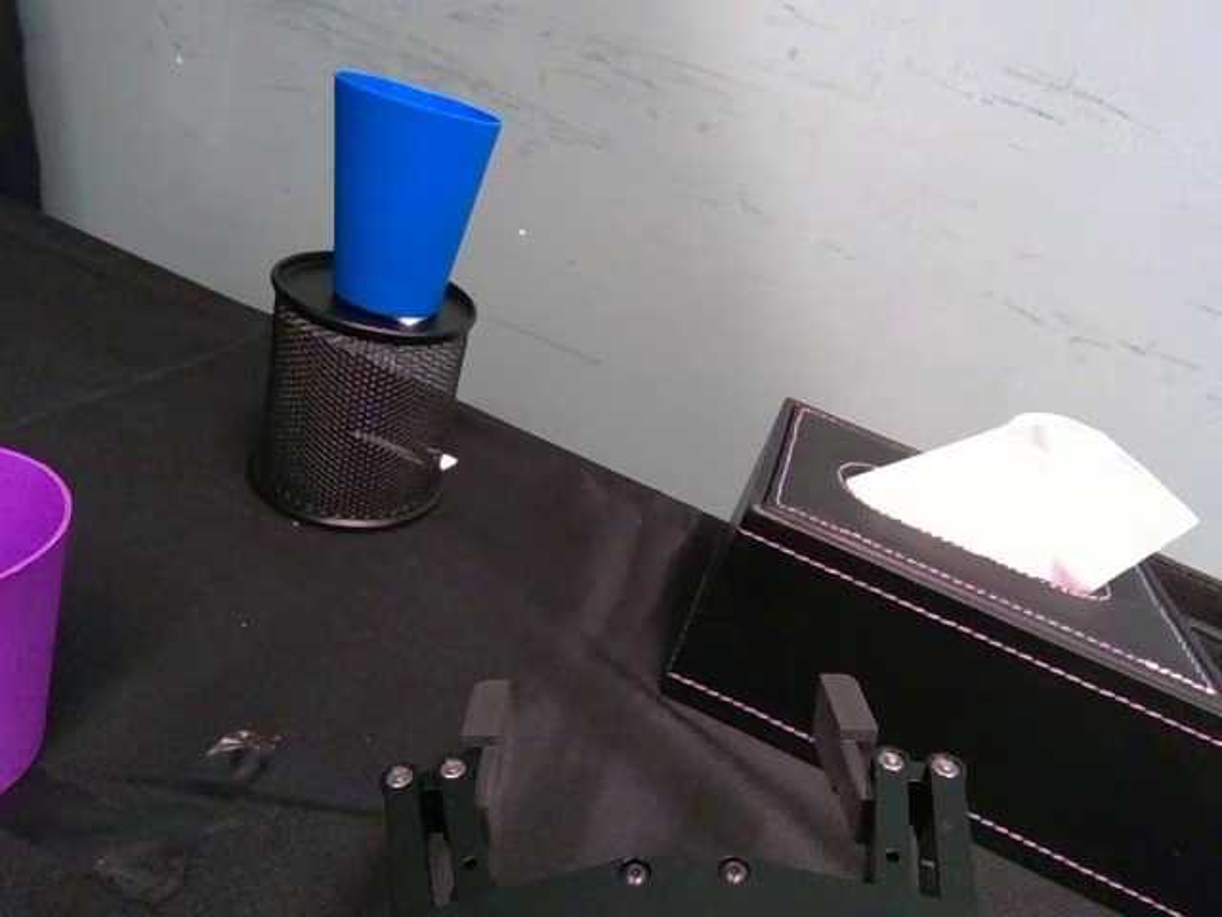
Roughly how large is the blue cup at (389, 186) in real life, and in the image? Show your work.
Actual size ≈ 9.4 cm
Opposite edges: (351, 302), (421, 90)
Size in the image = √((421 − 351)² + (302 − 90)²) = 223 px
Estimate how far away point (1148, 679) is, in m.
0.247
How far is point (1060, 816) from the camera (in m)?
0.275
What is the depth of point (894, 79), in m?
0.555
